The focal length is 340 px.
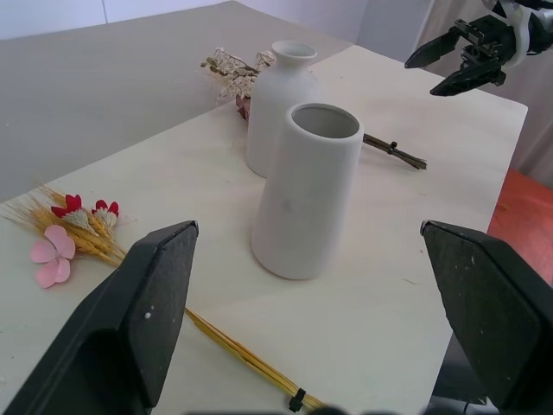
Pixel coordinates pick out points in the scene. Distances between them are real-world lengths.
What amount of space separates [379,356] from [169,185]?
0.860ft

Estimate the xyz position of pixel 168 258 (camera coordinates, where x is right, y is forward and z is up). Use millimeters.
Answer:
(-26, 79, -11)

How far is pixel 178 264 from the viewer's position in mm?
86

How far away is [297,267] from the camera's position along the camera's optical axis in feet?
0.942

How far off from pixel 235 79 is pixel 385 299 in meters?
0.331

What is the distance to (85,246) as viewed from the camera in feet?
0.892

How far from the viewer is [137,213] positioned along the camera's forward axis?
328 millimetres

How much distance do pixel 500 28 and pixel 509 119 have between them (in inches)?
11.70

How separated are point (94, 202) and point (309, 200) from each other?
8.59 inches

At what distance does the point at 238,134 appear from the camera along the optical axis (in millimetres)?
453

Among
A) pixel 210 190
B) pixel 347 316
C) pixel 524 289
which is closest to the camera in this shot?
pixel 524 289

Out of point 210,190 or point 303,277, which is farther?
point 210,190

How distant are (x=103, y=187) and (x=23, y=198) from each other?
0.071 meters

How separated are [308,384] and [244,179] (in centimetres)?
22.9

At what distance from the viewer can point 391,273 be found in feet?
1.027

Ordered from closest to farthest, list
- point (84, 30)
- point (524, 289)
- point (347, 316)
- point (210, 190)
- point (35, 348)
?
point (524, 289) → point (35, 348) → point (347, 316) → point (210, 190) → point (84, 30)

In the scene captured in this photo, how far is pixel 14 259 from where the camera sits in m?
0.272

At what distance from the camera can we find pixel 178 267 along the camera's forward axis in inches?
3.38

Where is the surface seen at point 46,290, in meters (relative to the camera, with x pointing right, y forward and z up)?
(-0.179, 0.257, -0.061)

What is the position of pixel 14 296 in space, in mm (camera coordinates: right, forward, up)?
(-199, 251, -64)

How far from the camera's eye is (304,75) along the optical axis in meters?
0.335

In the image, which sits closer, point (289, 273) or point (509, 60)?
point (289, 273)

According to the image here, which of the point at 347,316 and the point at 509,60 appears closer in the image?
the point at 347,316
